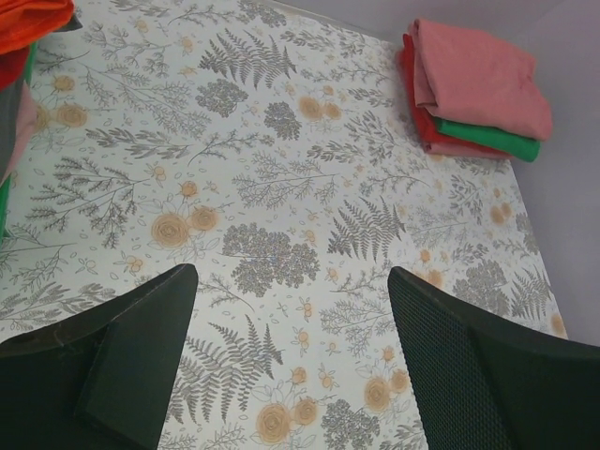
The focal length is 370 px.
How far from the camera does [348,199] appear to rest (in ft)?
1.764

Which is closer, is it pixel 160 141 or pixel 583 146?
pixel 160 141

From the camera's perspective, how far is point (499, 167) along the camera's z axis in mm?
760

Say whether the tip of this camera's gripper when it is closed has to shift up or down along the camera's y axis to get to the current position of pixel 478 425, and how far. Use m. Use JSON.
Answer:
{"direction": "down", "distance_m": 0.023}

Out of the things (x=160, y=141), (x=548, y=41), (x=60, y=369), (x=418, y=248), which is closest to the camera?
(x=60, y=369)

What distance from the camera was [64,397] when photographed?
66mm

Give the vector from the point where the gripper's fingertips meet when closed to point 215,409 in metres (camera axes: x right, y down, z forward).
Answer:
(-0.077, 0.166, 0.222)

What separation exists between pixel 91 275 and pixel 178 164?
6.09 inches

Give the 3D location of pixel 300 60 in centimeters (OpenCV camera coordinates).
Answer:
(1.2, -26.4, 57.5)

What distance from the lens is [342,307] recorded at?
47.9 centimetres

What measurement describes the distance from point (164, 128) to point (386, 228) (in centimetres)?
34.0

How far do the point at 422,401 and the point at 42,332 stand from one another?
10.2cm

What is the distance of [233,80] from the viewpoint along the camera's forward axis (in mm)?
502

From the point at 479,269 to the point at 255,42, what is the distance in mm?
522

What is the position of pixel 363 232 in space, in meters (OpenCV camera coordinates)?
(0.102, 0.006, 0.532)

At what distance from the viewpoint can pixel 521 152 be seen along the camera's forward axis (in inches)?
26.87

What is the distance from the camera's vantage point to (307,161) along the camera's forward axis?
1.707 ft

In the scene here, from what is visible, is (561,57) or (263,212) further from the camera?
(561,57)

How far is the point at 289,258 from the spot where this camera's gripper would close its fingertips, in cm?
31.4

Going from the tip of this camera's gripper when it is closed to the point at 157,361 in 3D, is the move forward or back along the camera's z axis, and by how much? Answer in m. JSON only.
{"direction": "back", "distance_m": 0.040}

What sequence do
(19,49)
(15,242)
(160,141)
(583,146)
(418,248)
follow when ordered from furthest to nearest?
1. (583,146)
2. (418,248)
3. (160,141)
4. (15,242)
5. (19,49)

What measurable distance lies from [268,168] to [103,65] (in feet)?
0.743

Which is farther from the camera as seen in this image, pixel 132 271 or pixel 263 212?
pixel 263 212

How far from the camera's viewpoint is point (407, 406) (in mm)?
482

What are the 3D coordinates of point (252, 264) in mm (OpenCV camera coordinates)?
(-47, 43, 437)

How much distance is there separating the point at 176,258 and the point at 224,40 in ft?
1.053

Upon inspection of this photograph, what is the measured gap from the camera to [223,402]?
14.86 inches
